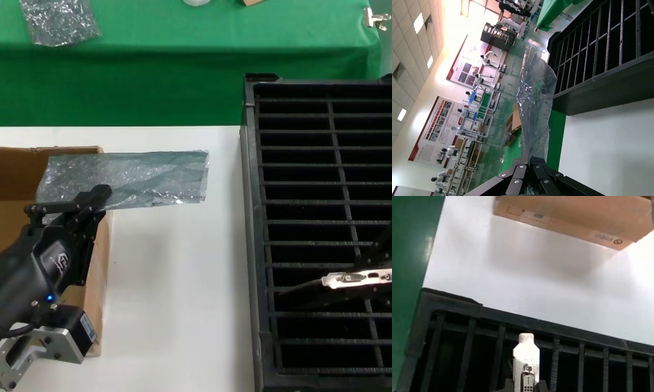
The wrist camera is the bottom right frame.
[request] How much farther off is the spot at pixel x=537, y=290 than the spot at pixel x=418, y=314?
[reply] 23.5 cm
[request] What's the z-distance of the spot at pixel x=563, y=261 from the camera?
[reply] 58.5 cm
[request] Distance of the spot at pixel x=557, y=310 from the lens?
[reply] 54.5 cm
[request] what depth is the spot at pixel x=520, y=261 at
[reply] 54.9 cm
